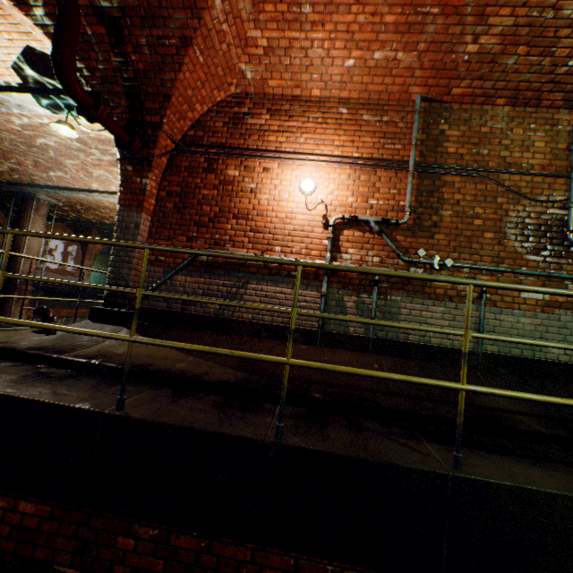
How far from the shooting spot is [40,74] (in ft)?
16.6

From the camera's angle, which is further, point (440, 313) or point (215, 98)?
point (215, 98)

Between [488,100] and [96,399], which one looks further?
[488,100]

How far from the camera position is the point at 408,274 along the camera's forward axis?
2.11 meters

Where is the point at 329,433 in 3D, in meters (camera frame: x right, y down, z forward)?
(0.34, 1.17, 2.28)

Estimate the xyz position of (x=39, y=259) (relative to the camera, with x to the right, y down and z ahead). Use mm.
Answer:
(-4739, -525, 5504)

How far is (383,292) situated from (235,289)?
2271 mm

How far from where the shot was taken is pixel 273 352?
396cm

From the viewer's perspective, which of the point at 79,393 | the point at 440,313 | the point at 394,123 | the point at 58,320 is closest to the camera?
the point at 79,393

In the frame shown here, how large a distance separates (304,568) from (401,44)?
5.68 meters

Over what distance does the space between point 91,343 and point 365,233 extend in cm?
415

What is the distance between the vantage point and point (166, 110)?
432 centimetres

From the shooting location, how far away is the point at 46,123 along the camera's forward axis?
22.4ft

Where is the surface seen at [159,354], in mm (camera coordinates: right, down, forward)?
(-1620, 864, 3664)

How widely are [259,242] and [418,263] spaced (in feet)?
8.00

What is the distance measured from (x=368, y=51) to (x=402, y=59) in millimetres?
493

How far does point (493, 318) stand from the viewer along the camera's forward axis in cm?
414

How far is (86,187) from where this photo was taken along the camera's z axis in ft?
34.5

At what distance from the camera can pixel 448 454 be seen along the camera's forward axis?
2.18 m

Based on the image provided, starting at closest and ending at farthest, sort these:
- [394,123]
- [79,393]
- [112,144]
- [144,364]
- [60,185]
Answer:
[79,393] → [144,364] → [394,123] → [112,144] → [60,185]

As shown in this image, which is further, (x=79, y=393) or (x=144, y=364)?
(x=144, y=364)

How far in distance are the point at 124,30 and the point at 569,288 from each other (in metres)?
7.11

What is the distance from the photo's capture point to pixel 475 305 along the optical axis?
4.18 m
